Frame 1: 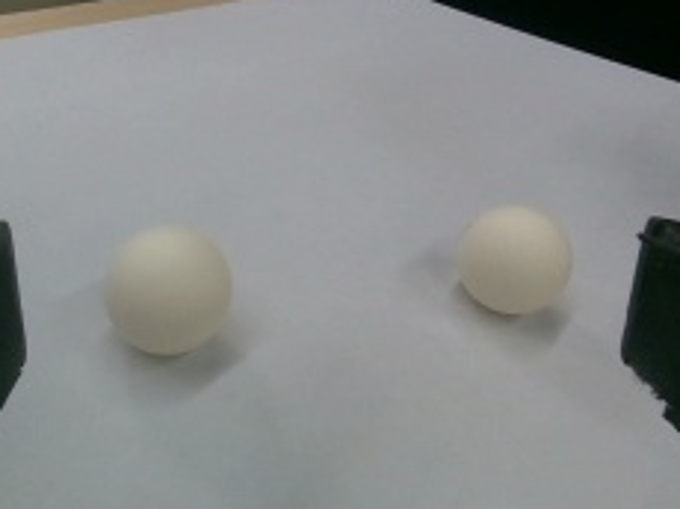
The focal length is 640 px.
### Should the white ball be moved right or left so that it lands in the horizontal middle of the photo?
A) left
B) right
B)

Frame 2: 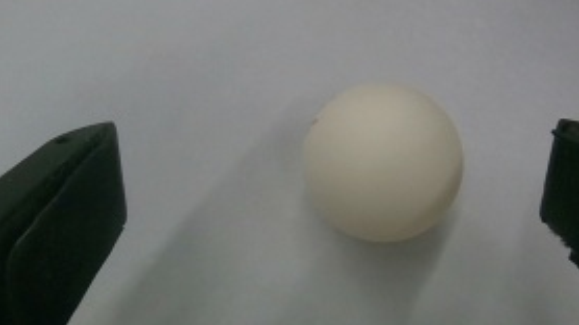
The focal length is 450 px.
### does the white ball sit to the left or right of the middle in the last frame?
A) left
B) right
B)

